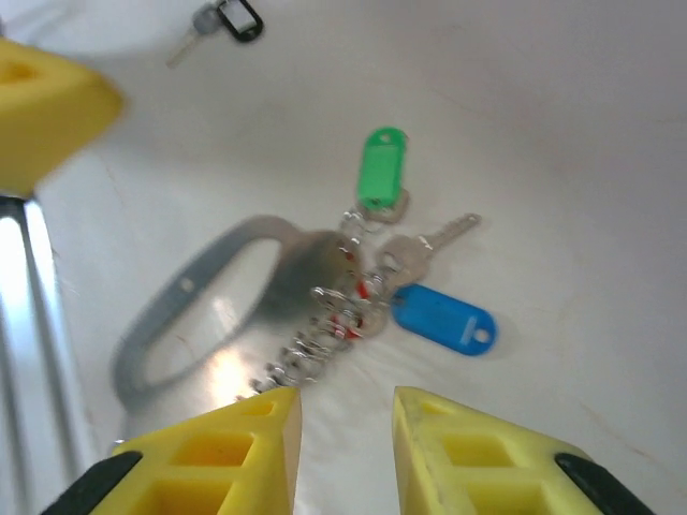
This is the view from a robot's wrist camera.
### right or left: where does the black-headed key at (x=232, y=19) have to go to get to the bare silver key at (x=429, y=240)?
right

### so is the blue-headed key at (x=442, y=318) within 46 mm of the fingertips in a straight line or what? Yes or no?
no

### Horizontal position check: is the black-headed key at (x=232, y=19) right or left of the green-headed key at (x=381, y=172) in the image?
left

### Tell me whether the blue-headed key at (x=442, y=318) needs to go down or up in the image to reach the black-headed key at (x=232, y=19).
up

